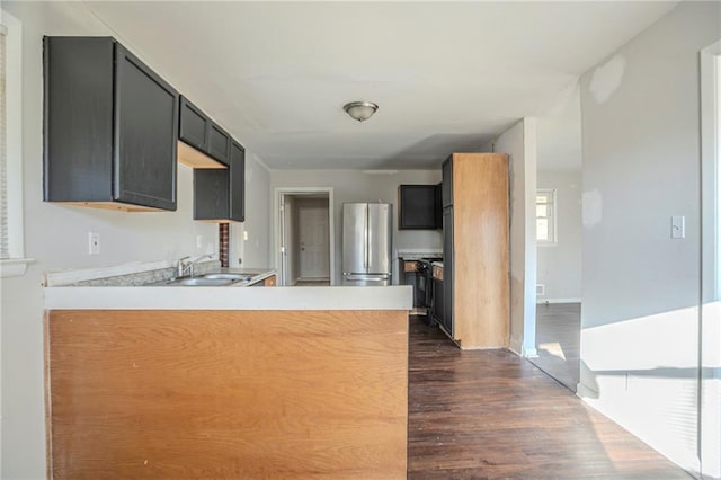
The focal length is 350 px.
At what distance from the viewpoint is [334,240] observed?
19.7 feet

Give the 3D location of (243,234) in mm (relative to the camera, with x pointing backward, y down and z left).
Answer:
(-4445, -64, 1481)

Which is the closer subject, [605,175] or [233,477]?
[233,477]

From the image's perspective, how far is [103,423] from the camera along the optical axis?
1.46 m

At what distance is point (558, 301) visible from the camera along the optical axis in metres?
6.33

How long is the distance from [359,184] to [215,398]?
502cm

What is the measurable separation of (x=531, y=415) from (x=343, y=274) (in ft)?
12.1

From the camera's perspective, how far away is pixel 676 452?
6.05 ft

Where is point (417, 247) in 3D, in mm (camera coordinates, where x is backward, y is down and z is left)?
(-6148, 129, -999)

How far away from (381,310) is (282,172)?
5132mm

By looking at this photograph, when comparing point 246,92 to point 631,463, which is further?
point 246,92

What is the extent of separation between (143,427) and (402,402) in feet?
3.53

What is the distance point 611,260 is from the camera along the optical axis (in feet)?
7.47

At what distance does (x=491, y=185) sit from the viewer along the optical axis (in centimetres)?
386

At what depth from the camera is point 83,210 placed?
175 cm

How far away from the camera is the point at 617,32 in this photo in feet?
6.65

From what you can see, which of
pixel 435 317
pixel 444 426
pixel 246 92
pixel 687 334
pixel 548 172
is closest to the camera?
pixel 687 334

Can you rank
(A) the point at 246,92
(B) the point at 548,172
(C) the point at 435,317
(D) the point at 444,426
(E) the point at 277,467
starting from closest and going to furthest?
(E) the point at 277,467 < (D) the point at 444,426 < (A) the point at 246,92 < (C) the point at 435,317 < (B) the point at 548,172

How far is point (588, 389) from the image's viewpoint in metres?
2.54

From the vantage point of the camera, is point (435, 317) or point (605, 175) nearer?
point (605, 175)

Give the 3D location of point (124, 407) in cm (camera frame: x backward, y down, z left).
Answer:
(-145, 69, 98)

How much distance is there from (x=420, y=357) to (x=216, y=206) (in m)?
2.42

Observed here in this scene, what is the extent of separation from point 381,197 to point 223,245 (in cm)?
294
